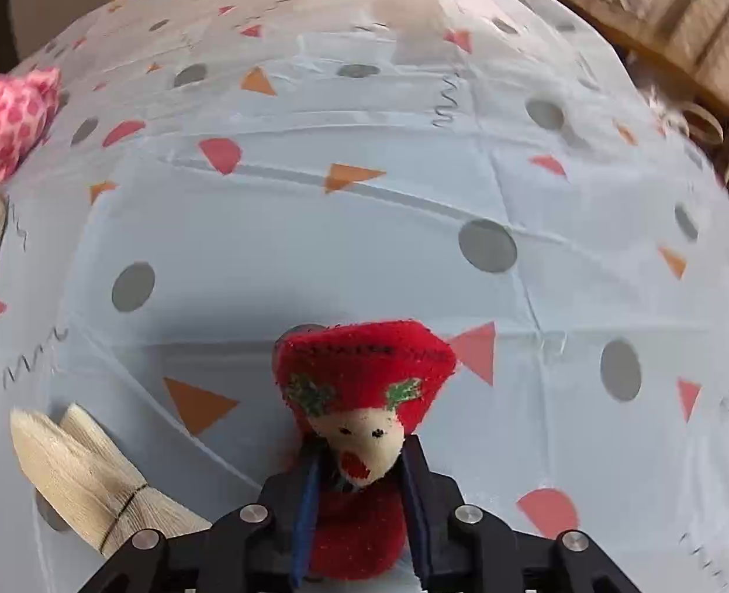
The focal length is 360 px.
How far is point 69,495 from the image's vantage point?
0.088 m

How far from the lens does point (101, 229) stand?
17.2cm

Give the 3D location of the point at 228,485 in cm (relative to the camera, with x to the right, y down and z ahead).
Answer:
(-5.4, 7.2, 11.9)

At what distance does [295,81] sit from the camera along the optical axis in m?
0.224

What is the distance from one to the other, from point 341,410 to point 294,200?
0.119 m

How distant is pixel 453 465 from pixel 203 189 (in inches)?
7.41

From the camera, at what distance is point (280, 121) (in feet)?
0.679

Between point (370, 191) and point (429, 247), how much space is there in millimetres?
44

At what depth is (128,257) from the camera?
16.4 centimetres

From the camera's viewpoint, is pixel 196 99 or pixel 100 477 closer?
pixel 100 477

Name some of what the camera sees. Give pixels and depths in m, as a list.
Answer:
- cream sock (93, 486): 0.092 m
- desk (573, 222): 0.182 m
- small red felt doll (362, 386): 0.098 m

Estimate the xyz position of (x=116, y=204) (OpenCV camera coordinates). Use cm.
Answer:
(-15.2, -6.4, 18.0)

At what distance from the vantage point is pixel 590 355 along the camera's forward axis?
0.148m

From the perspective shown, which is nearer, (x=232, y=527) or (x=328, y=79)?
(x=232, y=527)

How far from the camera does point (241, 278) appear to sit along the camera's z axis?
0.160 metres

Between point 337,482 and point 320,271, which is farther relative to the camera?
point 320,271

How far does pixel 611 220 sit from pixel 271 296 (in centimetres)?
20.6

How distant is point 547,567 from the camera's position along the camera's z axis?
0.183ft
